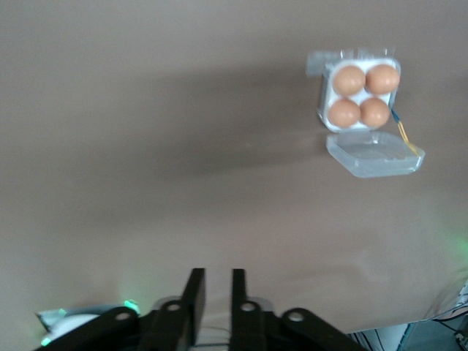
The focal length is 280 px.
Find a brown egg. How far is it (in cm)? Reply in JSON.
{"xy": [382, 78], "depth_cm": 37.7}
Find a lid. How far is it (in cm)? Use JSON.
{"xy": [393, 157], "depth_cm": 35.9}
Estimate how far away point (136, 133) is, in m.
0.418
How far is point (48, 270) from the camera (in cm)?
52.7
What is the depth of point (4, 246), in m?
0.487
